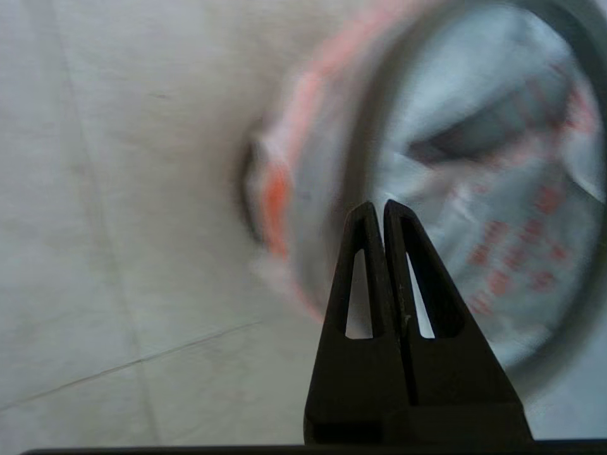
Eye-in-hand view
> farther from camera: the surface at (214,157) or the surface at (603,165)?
surface at (214,157)
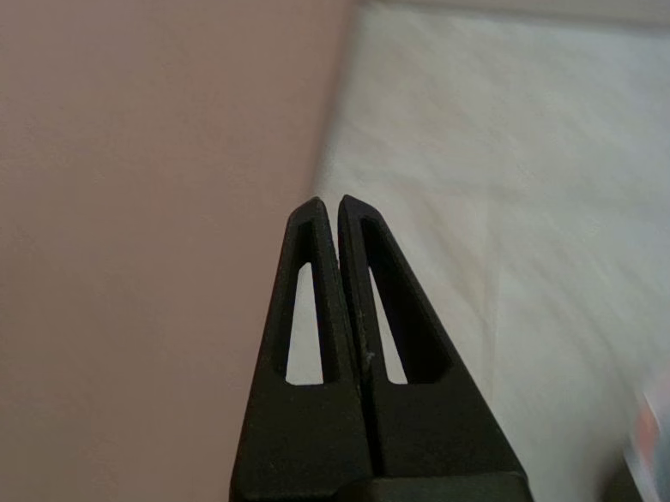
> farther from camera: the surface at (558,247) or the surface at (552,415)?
surface at (558,247)
